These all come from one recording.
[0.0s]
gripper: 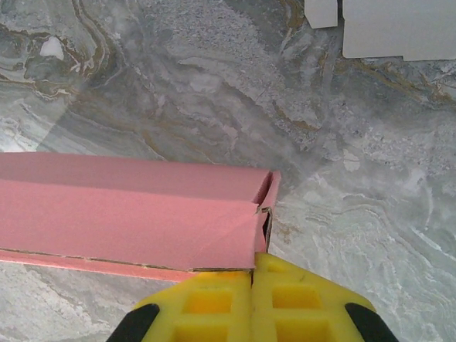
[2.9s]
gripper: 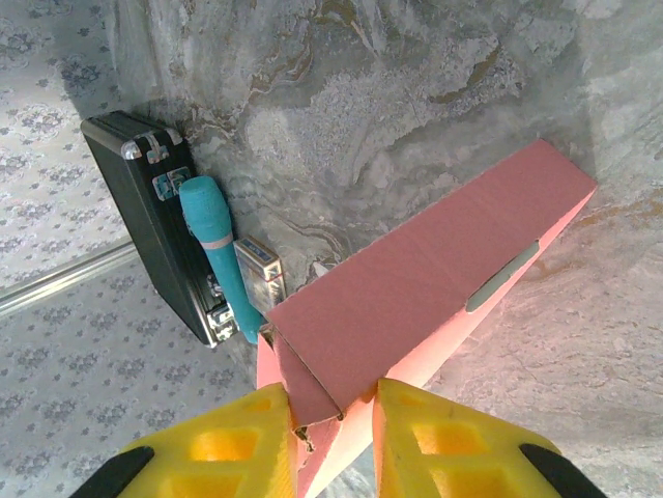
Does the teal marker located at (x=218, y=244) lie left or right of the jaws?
Left
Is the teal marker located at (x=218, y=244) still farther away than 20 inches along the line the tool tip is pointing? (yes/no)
No
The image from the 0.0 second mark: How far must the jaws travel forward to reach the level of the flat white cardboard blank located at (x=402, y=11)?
6.3 inches
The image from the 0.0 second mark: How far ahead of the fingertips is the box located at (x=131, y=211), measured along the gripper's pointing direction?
0.4 inches
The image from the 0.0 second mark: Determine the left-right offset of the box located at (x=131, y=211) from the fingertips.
Left by 1.5 inches
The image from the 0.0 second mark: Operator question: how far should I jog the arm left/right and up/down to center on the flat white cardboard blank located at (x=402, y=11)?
Right by 4.2 inches / up by 3.0 inches
